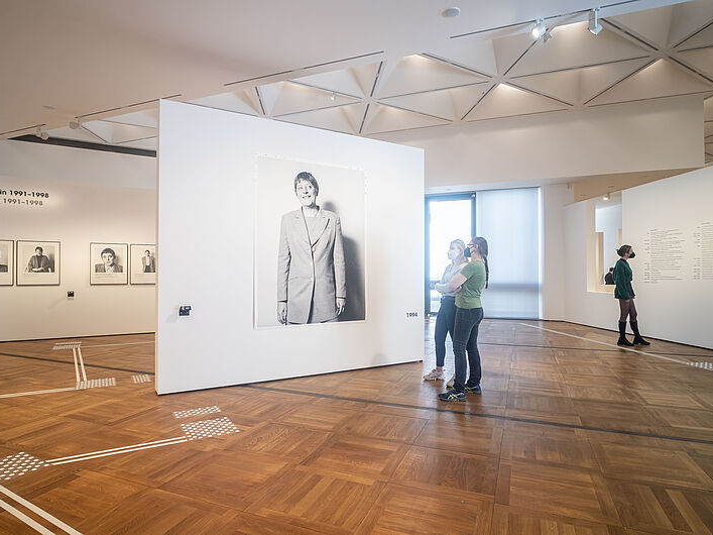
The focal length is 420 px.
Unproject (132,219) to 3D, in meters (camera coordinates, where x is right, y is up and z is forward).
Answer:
(-5.32, 1.14, 9.92)

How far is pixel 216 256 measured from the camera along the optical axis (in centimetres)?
494

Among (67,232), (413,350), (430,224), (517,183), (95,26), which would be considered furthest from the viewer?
(430,224)

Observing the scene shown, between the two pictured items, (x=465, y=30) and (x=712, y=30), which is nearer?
(x=465, y=30)

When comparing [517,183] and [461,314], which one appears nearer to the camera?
[461,314]

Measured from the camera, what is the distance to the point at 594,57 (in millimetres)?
7593

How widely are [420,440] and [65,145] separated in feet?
34.4

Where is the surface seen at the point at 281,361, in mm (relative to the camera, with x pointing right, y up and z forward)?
(-949, -1192, 5340)

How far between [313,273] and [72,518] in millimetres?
3606

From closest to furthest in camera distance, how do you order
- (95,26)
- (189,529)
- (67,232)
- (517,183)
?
(189,529)
(95,26)
(67,232)
(517,183)

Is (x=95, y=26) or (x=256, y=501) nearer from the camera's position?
(x=256, y=501)

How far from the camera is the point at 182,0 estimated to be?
3750 mm

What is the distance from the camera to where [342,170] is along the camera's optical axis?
19.2 feet

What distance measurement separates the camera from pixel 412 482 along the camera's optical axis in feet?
8.87

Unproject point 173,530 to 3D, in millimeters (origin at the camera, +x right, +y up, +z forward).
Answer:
(-938, -1347, 2149)

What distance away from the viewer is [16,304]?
8.65m

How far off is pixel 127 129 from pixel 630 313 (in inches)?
442

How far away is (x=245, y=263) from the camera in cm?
510

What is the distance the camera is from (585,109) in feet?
32.3

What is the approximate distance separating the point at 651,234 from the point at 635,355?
288cm

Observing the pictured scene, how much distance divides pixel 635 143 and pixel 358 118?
6276 millimetres

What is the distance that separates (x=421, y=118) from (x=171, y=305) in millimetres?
8021

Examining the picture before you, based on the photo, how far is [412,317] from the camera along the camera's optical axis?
640 cm
